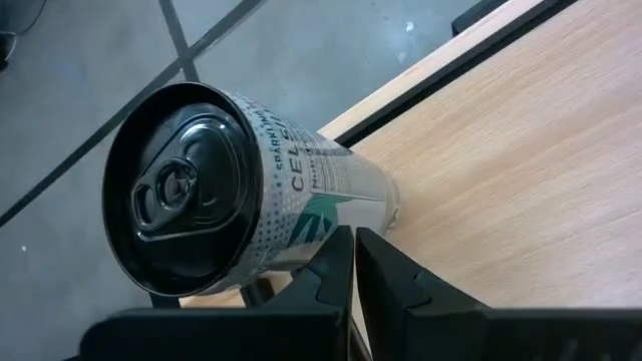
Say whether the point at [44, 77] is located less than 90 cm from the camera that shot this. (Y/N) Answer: N
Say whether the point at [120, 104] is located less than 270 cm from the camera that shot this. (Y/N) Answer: Y
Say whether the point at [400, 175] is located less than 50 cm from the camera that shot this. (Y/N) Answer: Y
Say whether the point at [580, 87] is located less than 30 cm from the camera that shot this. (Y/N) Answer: Y
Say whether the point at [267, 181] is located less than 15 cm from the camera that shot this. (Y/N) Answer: Y
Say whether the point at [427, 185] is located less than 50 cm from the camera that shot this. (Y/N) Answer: Y
